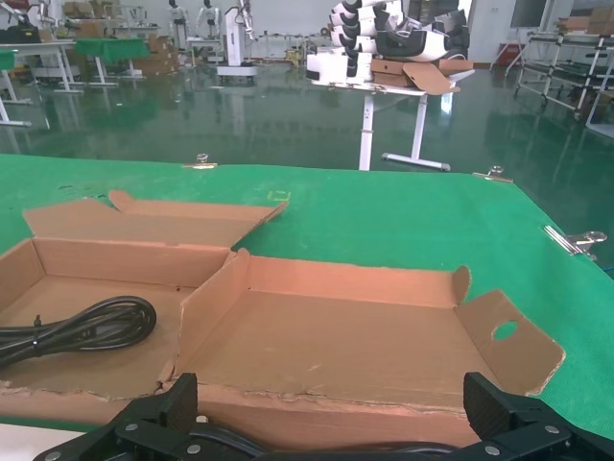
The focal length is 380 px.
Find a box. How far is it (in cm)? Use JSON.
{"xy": [312, 355], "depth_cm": 30.6}
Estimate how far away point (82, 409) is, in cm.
26.1
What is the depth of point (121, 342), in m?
0.337
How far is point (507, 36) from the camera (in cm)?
485.9
